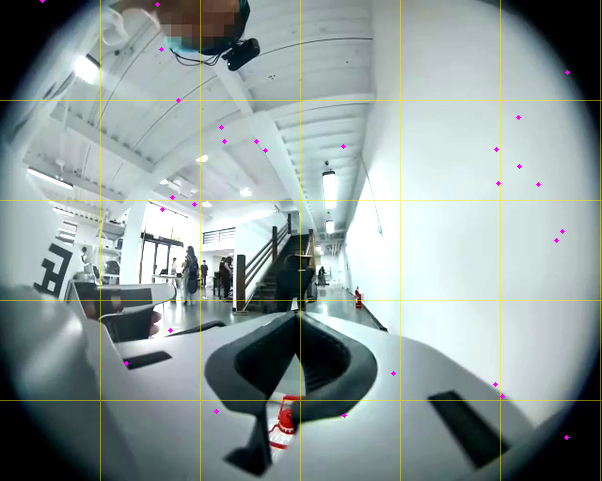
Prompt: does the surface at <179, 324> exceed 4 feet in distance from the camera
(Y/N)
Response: Y

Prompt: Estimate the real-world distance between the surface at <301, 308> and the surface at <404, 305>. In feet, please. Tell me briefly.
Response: Around 3.7 feet.

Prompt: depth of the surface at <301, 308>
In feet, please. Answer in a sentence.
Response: It's 5.3 feet away.

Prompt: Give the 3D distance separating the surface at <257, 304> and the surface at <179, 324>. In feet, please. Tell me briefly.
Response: Around 5.2 feet.

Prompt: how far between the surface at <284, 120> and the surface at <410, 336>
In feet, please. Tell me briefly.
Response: approx 8.3 feet

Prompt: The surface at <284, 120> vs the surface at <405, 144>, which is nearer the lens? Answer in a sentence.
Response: It looks like the surface at <405, 144> is nearer.

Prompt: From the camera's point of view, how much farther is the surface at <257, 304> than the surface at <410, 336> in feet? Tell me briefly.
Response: Close to 6.5 feet.

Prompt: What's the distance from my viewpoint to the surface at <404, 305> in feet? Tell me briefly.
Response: Somewhere near 3.4 feet.

